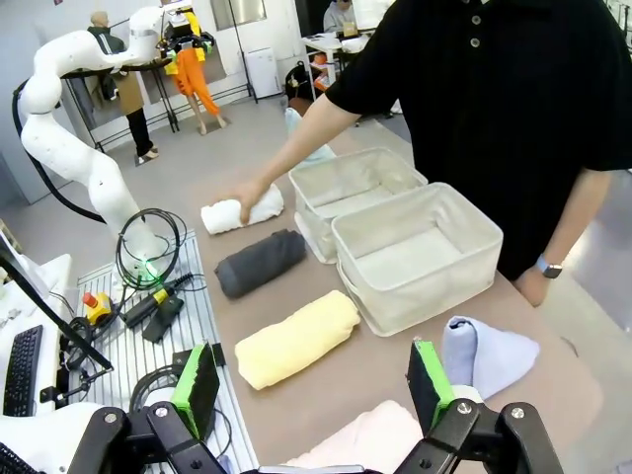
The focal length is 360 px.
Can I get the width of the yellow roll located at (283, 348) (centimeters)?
I'd estimate 9.0 centimeters.
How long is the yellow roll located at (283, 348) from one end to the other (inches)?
9.3 inches end to end.
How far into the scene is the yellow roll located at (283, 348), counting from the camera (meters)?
I'd estimate 0.599 meters.
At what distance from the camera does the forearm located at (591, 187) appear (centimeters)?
Looks like 49.9 centimeters.
